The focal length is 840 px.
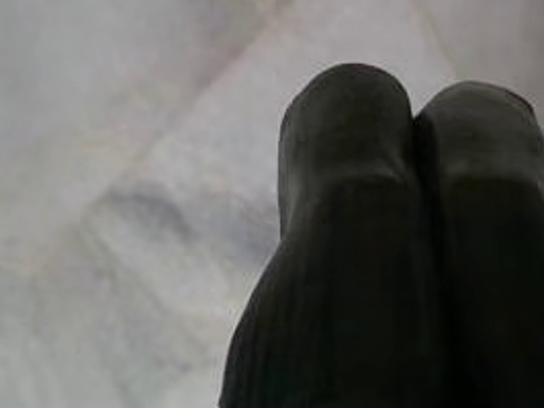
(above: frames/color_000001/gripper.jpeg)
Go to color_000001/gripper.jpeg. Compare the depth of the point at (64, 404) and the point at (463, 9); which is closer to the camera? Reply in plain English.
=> The point at (463, 9) sits closer.
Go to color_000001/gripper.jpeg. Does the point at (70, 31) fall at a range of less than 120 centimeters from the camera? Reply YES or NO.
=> YES
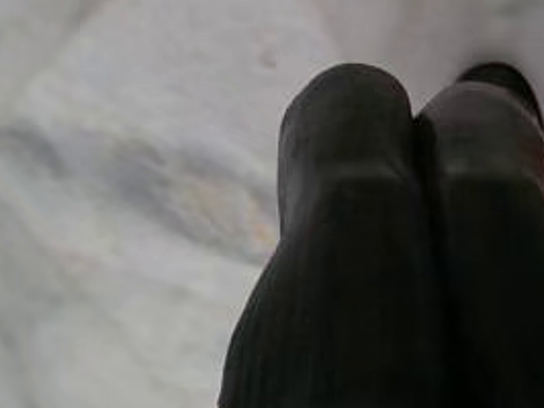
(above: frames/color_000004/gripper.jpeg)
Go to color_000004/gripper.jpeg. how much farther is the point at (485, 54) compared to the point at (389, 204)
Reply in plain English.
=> 54.9 centimeters, approximately.
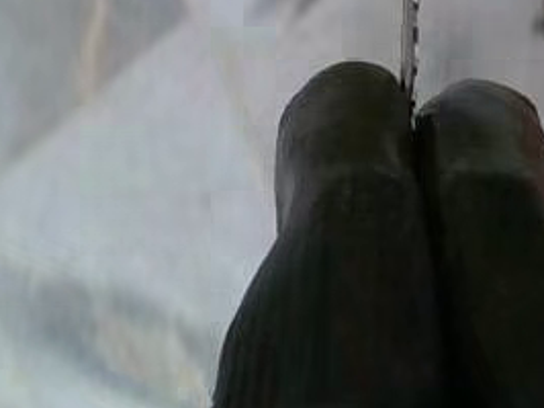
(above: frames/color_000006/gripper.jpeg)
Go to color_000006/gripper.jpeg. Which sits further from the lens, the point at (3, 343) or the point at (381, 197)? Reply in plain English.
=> The point at (3, 343) is farther.
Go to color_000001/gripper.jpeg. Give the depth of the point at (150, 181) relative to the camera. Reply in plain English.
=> Close to 73.6 centimeters.
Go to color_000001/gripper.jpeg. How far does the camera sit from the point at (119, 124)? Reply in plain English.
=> Looks like 73.6 centimeters.
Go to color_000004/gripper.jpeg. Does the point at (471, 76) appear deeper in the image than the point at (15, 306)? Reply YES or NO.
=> NO
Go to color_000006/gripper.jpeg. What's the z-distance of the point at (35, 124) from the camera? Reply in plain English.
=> 72.2 centimeters, roughly.
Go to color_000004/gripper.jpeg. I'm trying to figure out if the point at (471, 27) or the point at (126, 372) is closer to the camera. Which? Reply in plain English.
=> The point at (471, 27) is the nearer one.
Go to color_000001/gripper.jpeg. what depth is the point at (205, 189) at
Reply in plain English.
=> Somewhere near 72.2 centimeters.
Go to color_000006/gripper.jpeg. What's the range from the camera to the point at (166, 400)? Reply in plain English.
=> That's 70.7 centimeters.
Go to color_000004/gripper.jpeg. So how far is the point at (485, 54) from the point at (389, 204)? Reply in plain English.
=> I get 58.1 centimeters.
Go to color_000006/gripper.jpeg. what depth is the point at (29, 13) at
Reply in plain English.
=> Its depth is about 72.1 centimeters.
